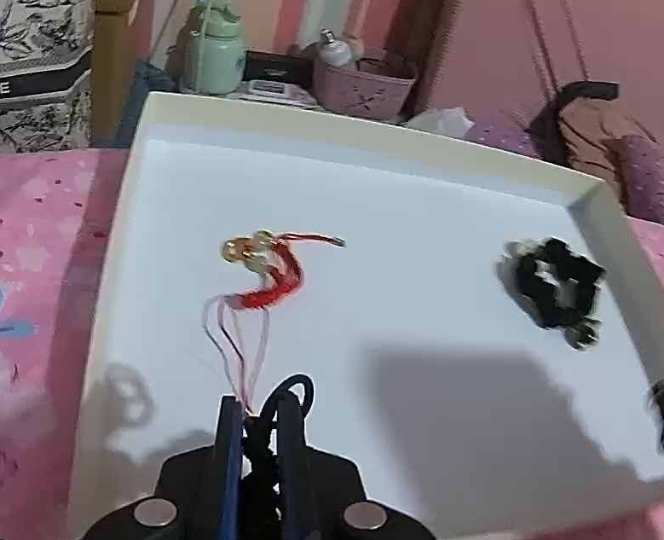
Question: Is the spot at 535,165 or the spot at 210,50 the nearer one?
Answer: spot at 535,165

Question: The spot at 4,4 and the spot at 572,472: which one is nearer to the camera?
Answer: spot at 572,472

Question: Let me know the depth of the spot at 449,68. Use inches. Digits only.
Answer: 37.4

Question: Compute the depth of the spot at 236,90 in camera coordinates. Use inches. Digits only.
Answer: 37.9

Question: Give me the range from the camera to the spot at 483,327. Use inches. Digits only.
Answer: 10.8

Question: Checking: how far is the spot at 535,165 from the spot at 4,4? Use inches. Digits only.
Answer: 21.2

Question: how far is it the spot at 210,50 to the spot at 572,472
Use inches. Digits only.
Answer: 35.0

